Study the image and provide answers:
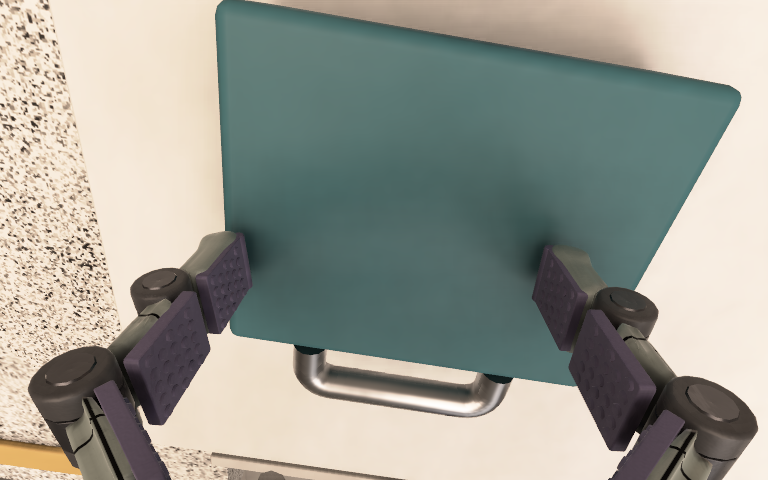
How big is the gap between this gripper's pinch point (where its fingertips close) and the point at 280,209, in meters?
0.045

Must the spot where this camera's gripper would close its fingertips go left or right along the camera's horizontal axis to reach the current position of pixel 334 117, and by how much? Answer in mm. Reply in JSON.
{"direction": "left", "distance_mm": 18}

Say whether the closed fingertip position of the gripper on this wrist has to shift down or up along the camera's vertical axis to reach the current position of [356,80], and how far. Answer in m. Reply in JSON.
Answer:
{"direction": "up", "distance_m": 0.058}

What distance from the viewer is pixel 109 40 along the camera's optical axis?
167mm

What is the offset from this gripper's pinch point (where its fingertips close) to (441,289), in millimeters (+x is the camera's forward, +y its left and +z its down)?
(15, -20, 10)

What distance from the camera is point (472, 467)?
294 mm

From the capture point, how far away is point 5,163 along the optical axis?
0.294 m

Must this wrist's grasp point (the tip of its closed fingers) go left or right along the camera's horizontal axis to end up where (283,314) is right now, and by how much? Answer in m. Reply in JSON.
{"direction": "left", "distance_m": 0.044}

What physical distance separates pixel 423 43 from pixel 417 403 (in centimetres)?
15.7

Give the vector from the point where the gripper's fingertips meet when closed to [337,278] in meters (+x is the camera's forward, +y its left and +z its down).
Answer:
(0.015, 0.021, 0.005)

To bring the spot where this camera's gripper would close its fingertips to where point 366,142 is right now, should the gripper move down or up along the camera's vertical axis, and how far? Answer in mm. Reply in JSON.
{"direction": "up", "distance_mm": 41}

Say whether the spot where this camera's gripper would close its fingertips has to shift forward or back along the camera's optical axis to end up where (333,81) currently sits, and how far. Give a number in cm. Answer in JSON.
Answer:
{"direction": "back", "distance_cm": 2.0}

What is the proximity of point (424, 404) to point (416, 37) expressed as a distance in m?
0.160

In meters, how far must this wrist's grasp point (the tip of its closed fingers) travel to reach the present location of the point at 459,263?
0.027

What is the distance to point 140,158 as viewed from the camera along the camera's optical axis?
191 millimetres

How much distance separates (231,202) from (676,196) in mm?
152

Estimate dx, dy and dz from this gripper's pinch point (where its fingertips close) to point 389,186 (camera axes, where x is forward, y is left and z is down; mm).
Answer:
(-5, 1, -28)

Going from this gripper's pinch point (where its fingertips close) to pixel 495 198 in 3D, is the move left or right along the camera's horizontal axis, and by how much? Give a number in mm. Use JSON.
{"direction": "right", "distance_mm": 35}

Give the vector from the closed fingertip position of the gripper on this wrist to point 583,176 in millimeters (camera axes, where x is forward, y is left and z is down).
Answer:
(-10, -63, -31)

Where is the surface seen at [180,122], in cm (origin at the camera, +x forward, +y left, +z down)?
(18.2, 9.3, -5.4)
